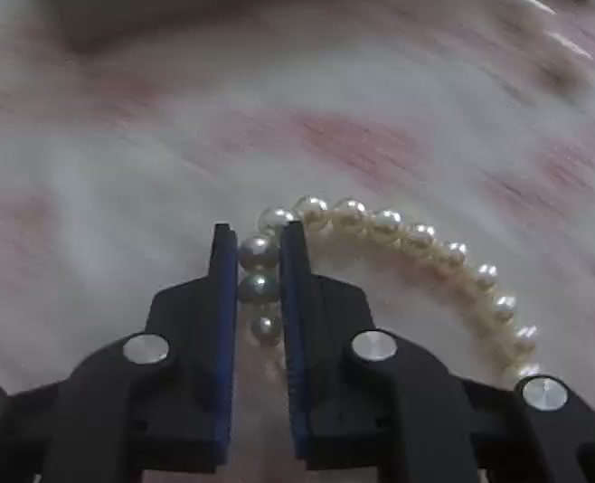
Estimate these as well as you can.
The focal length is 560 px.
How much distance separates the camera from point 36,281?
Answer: 13.5cm
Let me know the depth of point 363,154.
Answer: 15.2cm
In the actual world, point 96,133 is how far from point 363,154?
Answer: 7.9cm
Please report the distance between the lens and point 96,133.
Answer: 15.6cm
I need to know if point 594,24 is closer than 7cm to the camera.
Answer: No
